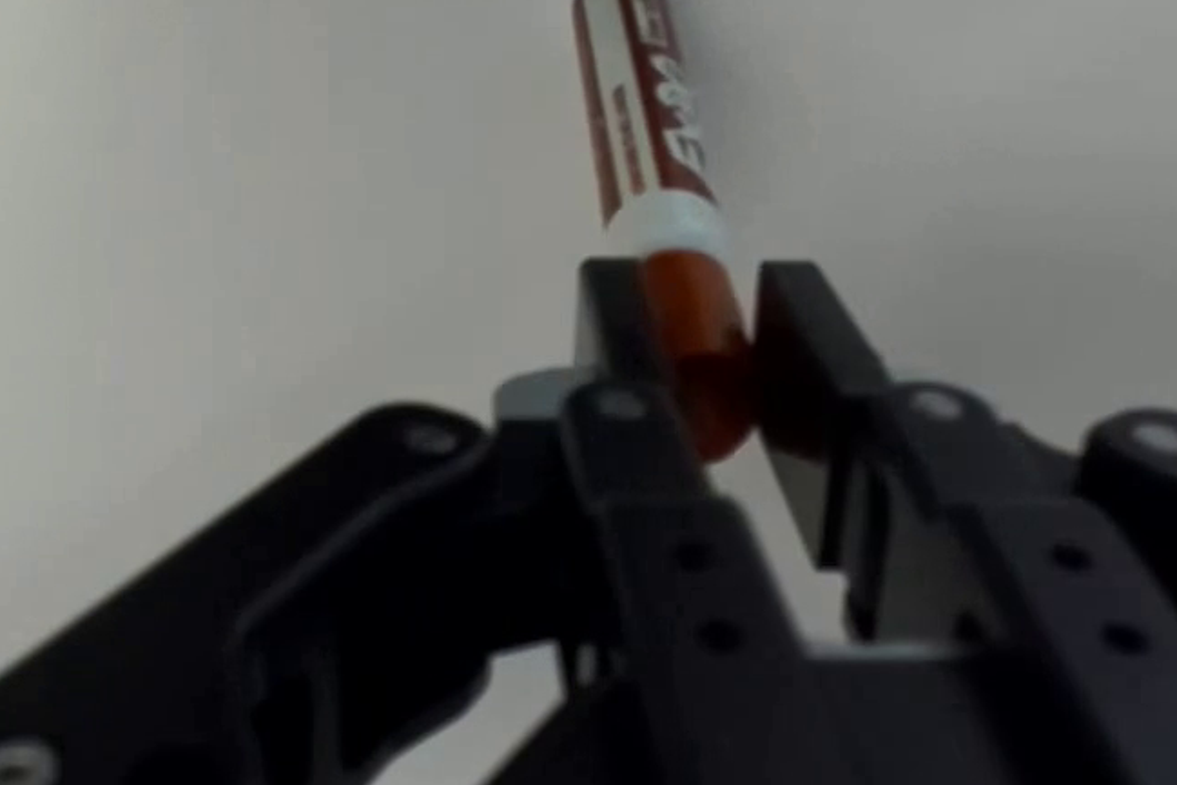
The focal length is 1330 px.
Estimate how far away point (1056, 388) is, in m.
0.273
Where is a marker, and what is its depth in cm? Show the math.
Location: (657, 202)
Endpoints: (603, 216), (712, 189)
Span in pixels = sqrt((712 - 603)^2 + (216 - 189)^2) = 112 px
Real span ≈ 1.6 cm
Distance = focal length * real span / span in pixels = 1330 * 1.6 / 112 = 19.0 cm
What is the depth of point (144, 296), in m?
0.249
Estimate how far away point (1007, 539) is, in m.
0.099
